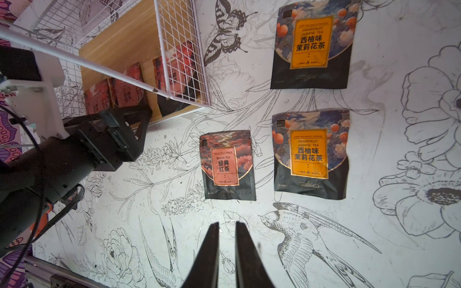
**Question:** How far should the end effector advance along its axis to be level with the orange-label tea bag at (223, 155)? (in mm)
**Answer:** Looks like 133 millimetres.

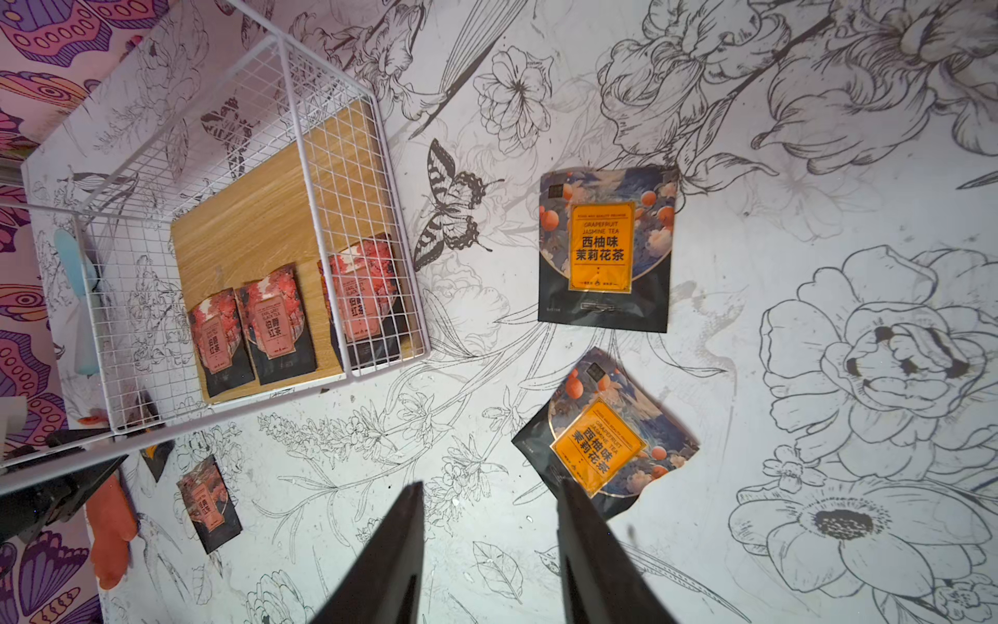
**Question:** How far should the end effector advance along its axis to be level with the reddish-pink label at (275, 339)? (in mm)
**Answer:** Looks like 210 millimetres.

